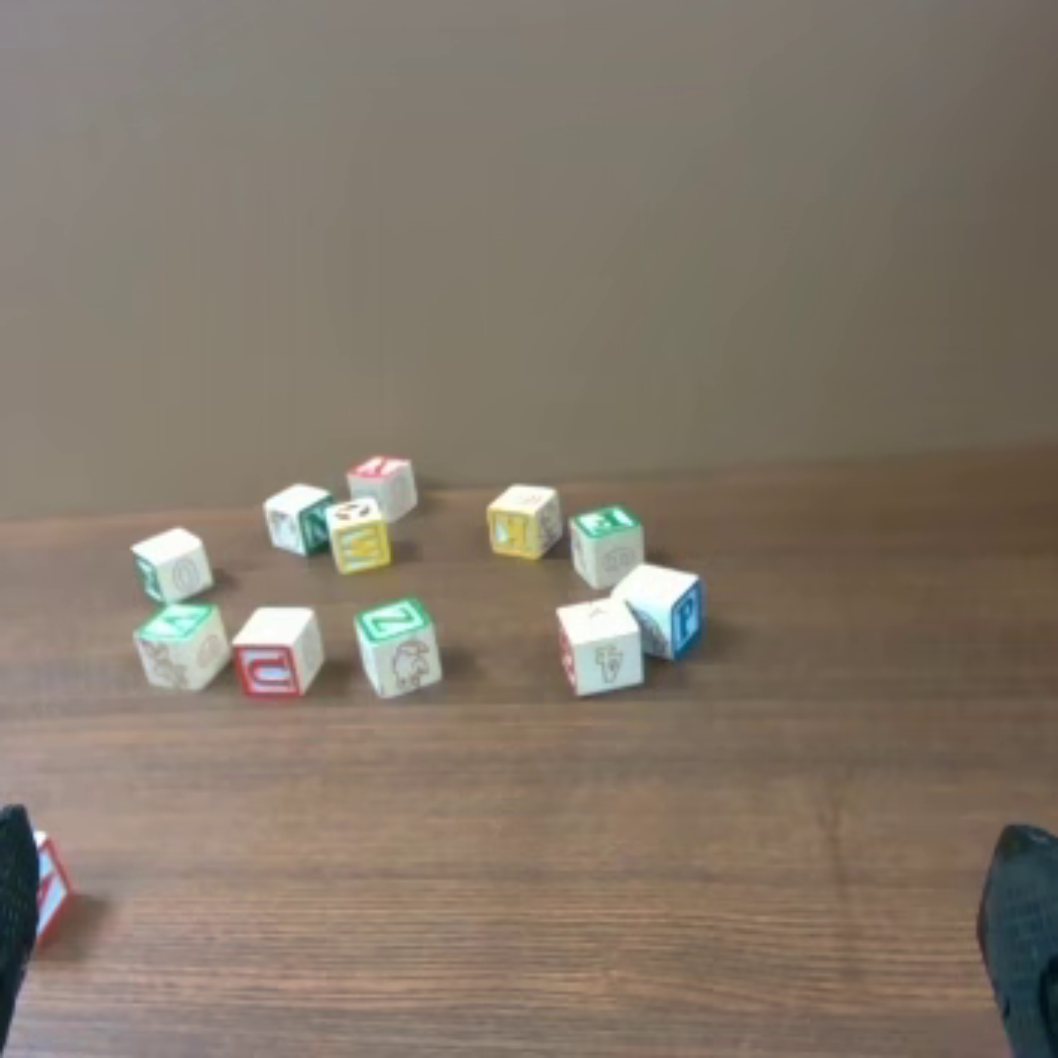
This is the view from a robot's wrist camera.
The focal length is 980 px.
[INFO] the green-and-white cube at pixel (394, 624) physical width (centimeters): 3.5
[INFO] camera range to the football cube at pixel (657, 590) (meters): 0.442
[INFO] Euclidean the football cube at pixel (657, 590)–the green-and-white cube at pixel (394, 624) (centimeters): 11.9
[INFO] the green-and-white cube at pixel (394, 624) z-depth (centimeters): 44.2
